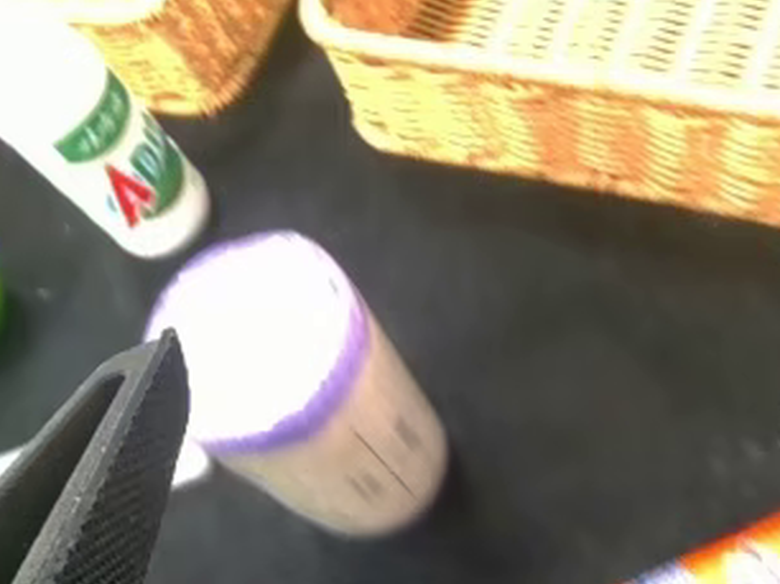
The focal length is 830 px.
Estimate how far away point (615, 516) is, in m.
0.29
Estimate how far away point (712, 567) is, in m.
0.25
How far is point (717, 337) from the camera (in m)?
0.30
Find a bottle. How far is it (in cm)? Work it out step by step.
Pixel: (59, 108)
Endpoints: (12, 146), (100, 58)
Span in pixels = √((100 - 12)² + (146 - 58)²) = 124 px
Physical span ≈ 4.9 cm
Distance from the camera = focal length × physical span / span in pixels = 830 × 4.9 / 124 = 32.8 cm
